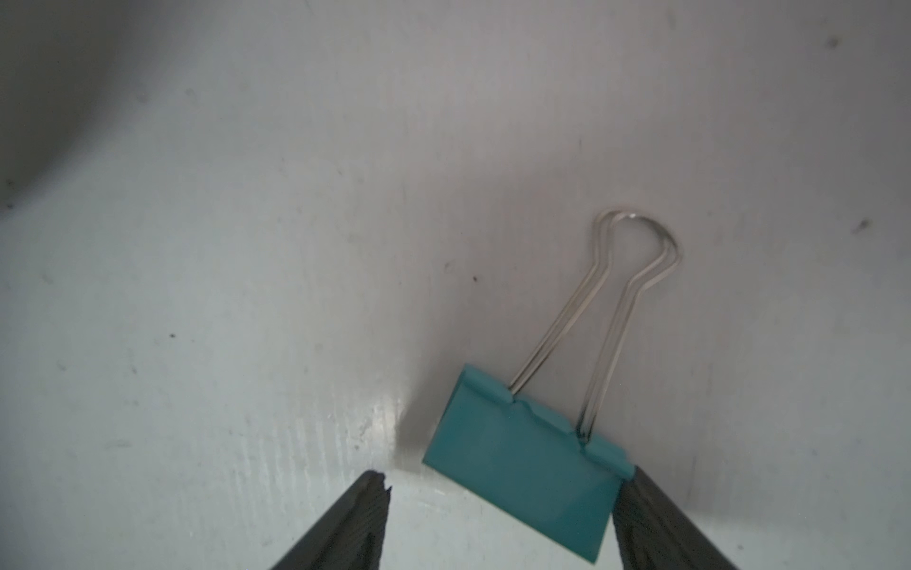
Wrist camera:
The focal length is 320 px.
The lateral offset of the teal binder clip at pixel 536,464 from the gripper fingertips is 0.5 inches right.
